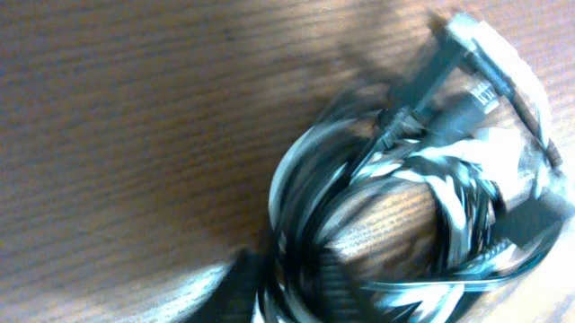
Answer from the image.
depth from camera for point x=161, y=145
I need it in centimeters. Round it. Close to 9 cm.
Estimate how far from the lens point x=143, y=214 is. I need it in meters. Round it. 0.09 m.
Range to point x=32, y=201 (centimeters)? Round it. About 8 cm from the camera.
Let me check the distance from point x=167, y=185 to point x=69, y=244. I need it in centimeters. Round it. Looks like 3 cm.
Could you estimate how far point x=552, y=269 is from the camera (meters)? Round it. 0.15 m.
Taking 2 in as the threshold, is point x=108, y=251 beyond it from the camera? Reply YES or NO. YES
